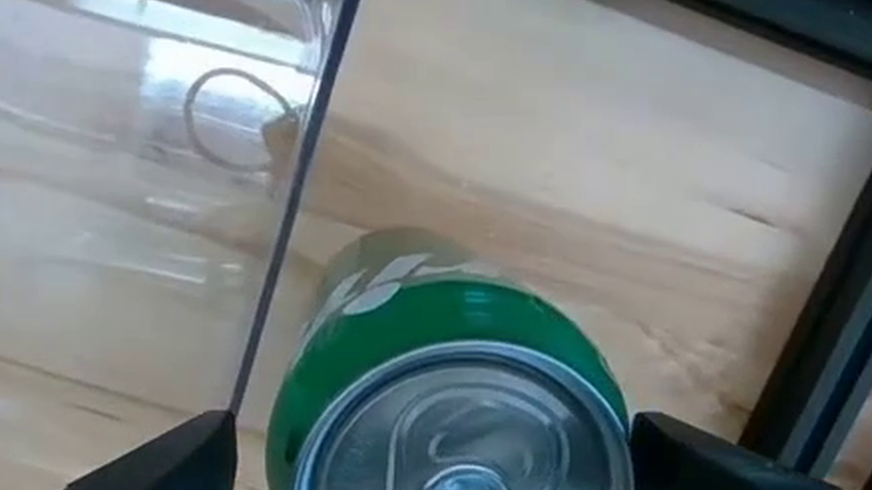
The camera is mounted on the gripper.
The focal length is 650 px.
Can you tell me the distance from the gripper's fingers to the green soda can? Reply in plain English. Roughly 0.6 cm.
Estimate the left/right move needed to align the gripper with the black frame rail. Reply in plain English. 14.8 cm to the right or so.
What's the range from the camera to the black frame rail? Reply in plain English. 20.8 cm, roughly.
